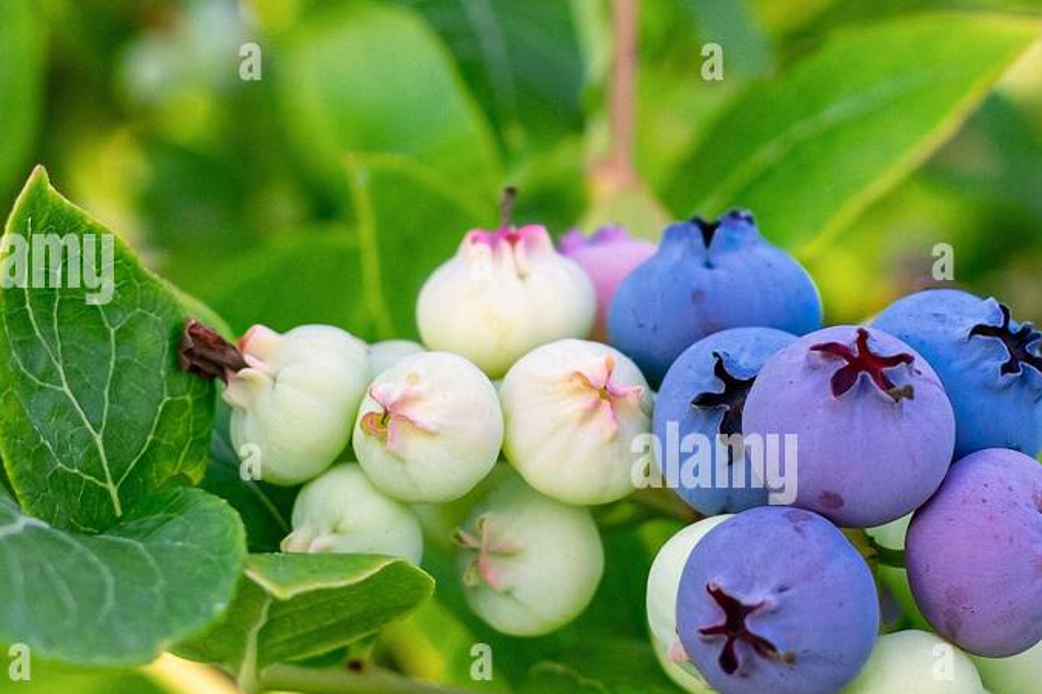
How wide is the unripe white berry seen at x=505, y=297 from the gripper's point of view?
1.3cm
How far do you reckon the unripe white berry seen at x=505, y=297 is from the purple blueberry seen at x=708, y=291?
1.6cm
How far is the unripe white berry seen at x=505, y=297 from where the picture was taken?
21.6cm
